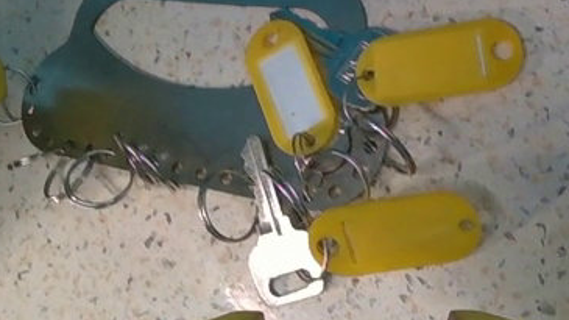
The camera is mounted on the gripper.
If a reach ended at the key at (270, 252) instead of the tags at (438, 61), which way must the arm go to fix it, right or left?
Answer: right
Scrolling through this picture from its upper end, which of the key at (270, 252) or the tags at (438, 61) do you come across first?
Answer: the tags
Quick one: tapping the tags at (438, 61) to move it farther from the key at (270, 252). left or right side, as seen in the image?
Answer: left
